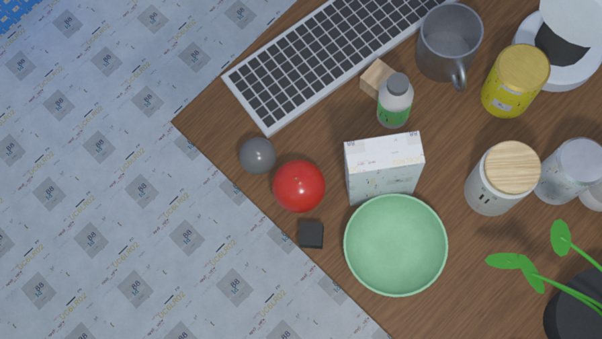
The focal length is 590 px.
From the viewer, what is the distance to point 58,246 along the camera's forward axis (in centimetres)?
177.1

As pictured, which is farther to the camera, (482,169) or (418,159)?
(482,169)

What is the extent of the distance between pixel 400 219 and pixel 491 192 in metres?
0.155

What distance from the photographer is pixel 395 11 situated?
957mm

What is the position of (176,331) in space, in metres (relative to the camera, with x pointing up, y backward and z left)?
(-0.458, -1.674, 0.352)

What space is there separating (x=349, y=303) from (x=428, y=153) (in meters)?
0.850

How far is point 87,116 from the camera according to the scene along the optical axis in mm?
1879

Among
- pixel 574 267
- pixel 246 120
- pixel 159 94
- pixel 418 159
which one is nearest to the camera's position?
pixel 418 159

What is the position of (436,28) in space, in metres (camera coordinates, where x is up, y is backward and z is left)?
(0.224, -0.942, -0.215)

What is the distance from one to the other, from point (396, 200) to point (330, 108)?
189mm

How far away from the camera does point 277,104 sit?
0.931 meters

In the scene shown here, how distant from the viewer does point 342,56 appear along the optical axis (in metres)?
0.943

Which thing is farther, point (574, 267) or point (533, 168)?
point (574, 267)

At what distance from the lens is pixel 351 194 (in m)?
0.819

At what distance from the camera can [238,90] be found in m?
0.946

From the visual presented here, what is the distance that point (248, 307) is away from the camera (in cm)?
167.6

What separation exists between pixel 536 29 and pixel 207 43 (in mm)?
1216

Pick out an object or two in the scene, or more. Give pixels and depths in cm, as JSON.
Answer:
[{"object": "bowl", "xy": [396, 245], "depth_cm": 86.9}, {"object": "mug", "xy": [450, 40], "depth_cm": 94.9}, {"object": "block", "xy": [375, 78], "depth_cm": 90.2}, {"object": "can", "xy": [570, 171], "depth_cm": 75.8}]
